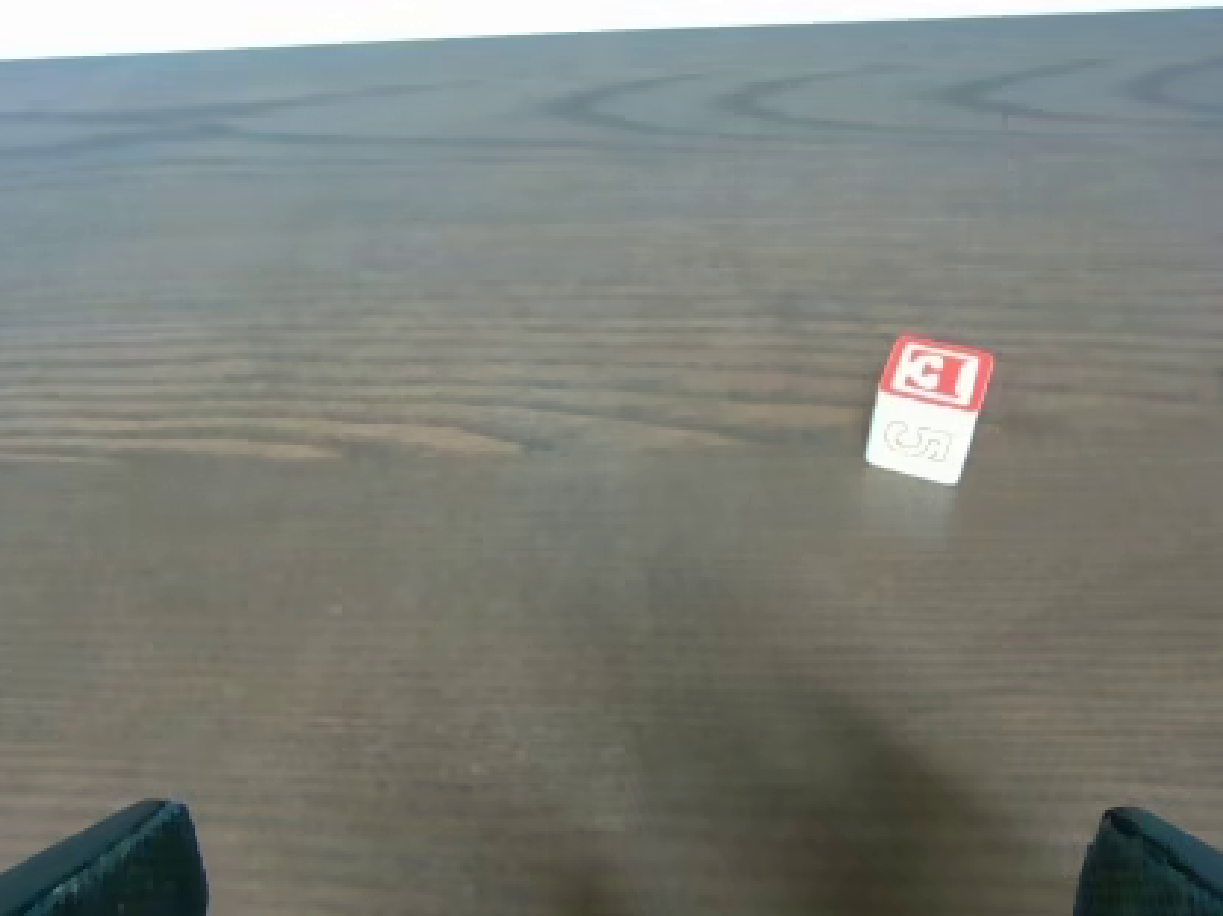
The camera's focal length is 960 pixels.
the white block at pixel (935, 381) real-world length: 0.042 m
